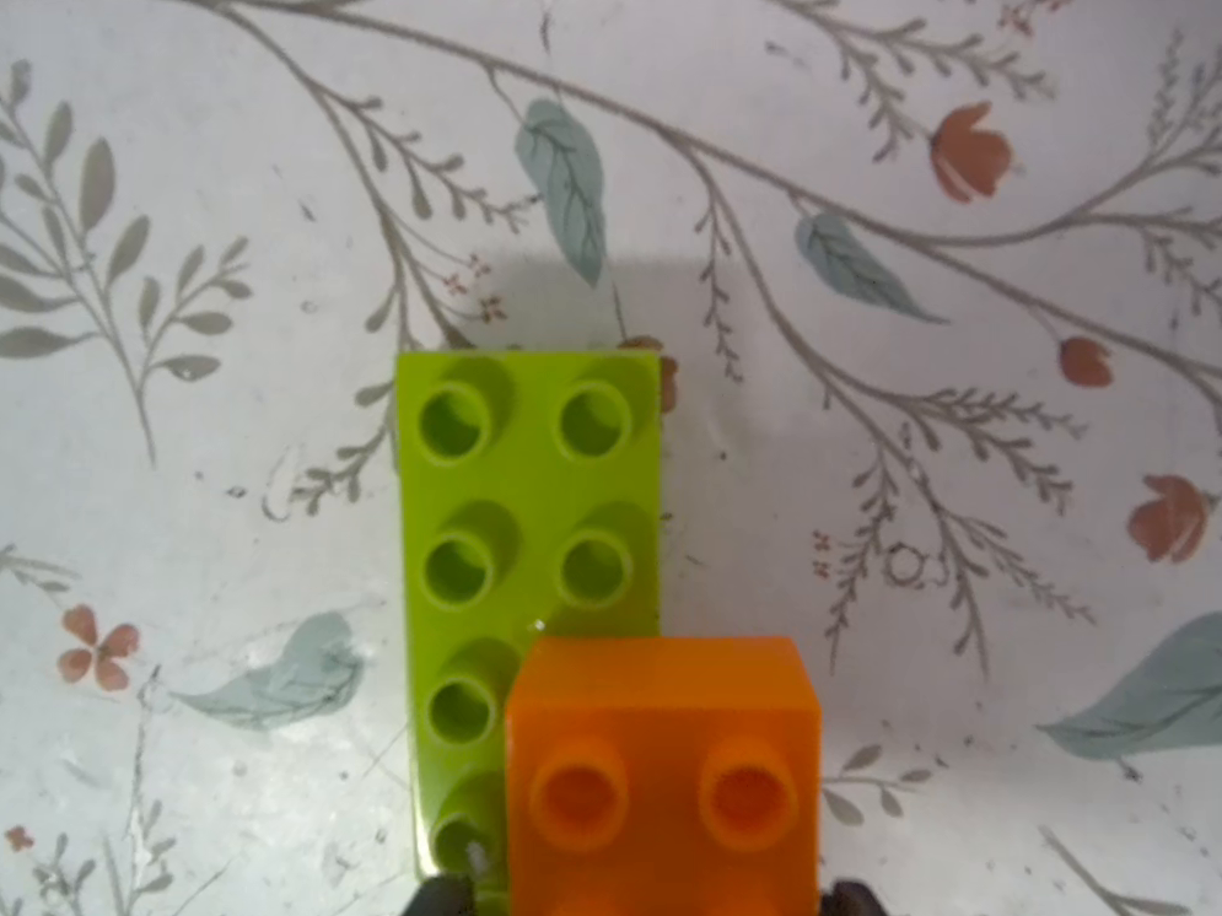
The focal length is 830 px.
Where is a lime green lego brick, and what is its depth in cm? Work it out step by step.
Location: (527, 430)
Edges: (406, 619), (658, 615)
Apparent size = √((658 − 406)² + (619 − 615)²) = 252 px
Actual size ≈ 3.1 cm
Distance = focal length × actual size ÷ apparent size = 830 × 3.1 ÷ 252 = 10.2 cm
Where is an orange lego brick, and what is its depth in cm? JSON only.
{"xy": [658, 732], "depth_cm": 8.1}
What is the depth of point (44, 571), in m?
0.122
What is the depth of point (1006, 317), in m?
0.115
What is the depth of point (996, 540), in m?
0.119
